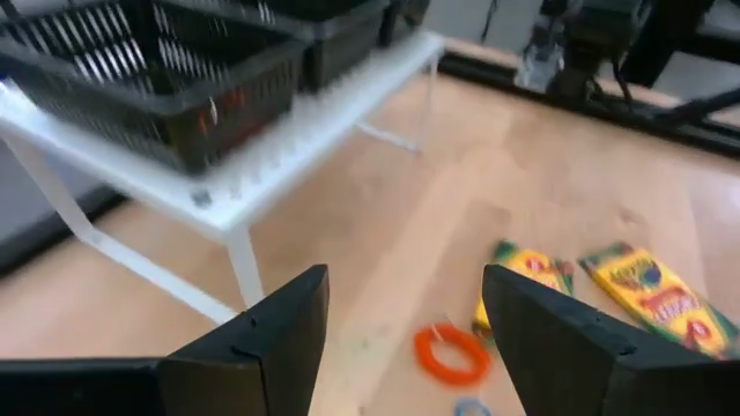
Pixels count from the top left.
### sideways and vertical correction to aim the gripper at the yellow-and-green crayon box located at (651,292)?
Roughly 23.8 cm to the right and 12.6 cm down.

### Along the gripper's forward direction, how far do the fingertips have left to the yellow crayon box located at (548,270)?
20.6 cm along the approach axis.

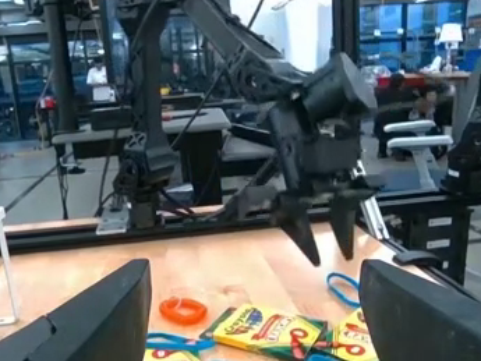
### Along the gripper's forward direction, how far do the fingertips have left to the yellow crayon box located at (257,329)?
28.6 cm along the approach axis.

